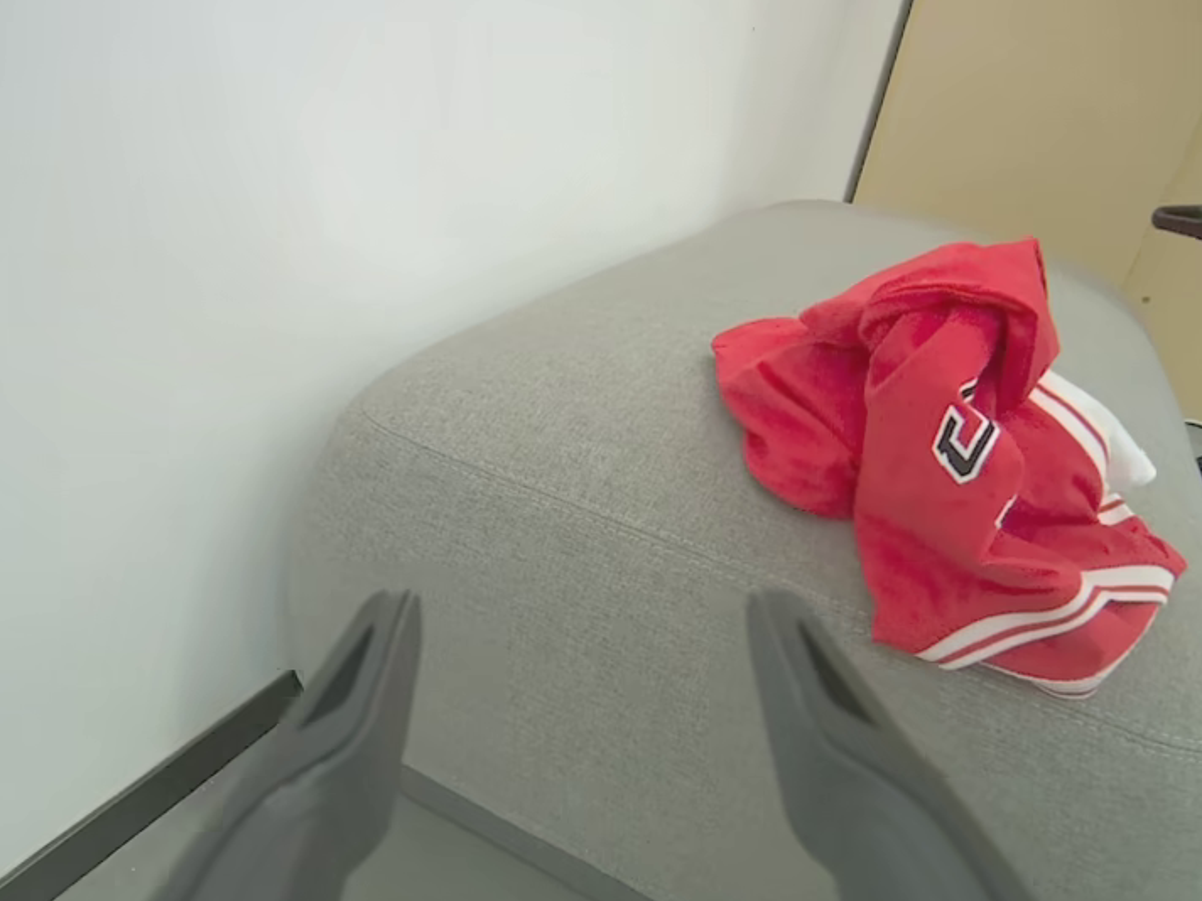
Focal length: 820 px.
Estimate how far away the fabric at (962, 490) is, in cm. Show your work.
True size ≈ 19.9 cm
Opposite edges: (855, 285), (1069, 694)
Size in the image = √((1069 - 855)² + (694 - 285)²) = 462 px
Distance = focal length · true size / size in the image = 820 · 19.9 / 462 = 35.3 cm
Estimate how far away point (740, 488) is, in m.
0.41
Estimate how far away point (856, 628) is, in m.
0.37
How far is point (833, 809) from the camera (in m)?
0.08
